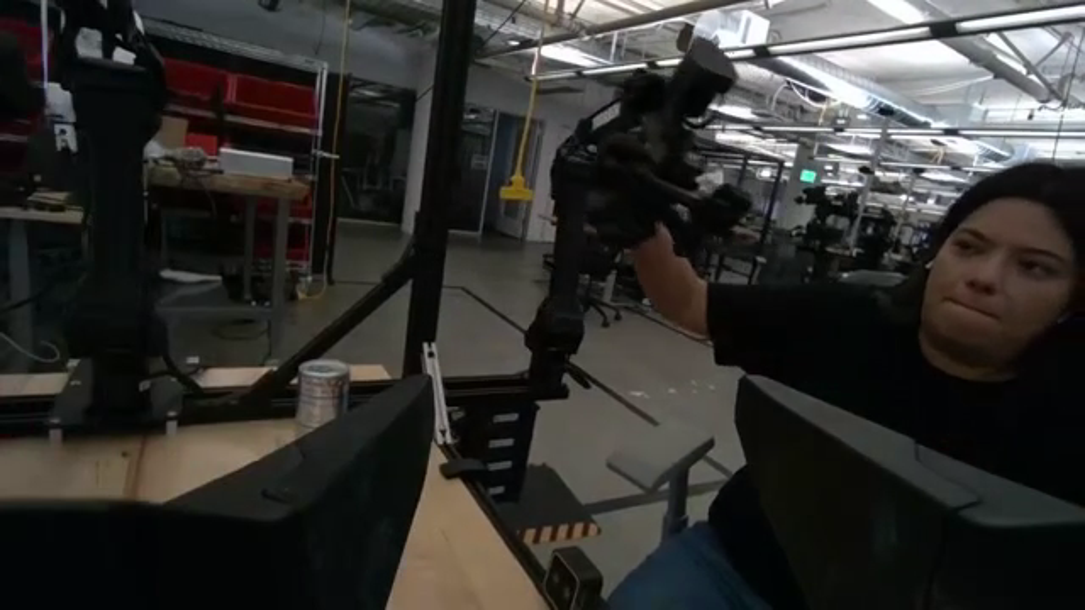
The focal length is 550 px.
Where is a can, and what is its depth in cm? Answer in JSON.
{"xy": [322, 373], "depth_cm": 58.3}
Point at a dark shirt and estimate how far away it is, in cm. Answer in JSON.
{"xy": [811, 336], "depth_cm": 71.3}
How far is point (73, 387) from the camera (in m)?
0.68
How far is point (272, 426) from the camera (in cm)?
71.9
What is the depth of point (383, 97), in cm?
506.2
